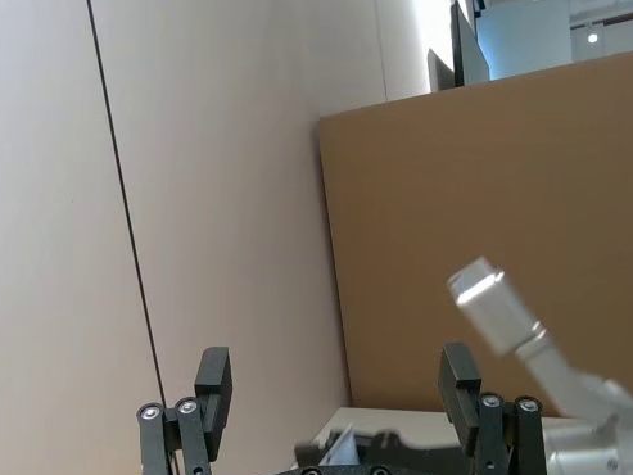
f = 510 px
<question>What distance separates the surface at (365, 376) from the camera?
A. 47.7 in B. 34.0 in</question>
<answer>B</answer>
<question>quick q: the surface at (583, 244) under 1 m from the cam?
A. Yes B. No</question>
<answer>A</answer>
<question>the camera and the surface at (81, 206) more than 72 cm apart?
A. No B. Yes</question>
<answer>A</answer>
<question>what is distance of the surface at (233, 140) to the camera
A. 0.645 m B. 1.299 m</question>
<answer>A</answer>
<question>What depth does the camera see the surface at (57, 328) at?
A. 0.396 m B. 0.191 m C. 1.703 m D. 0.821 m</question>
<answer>A</answer>
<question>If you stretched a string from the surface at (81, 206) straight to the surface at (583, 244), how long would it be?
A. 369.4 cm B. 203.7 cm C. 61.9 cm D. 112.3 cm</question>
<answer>C</answer>
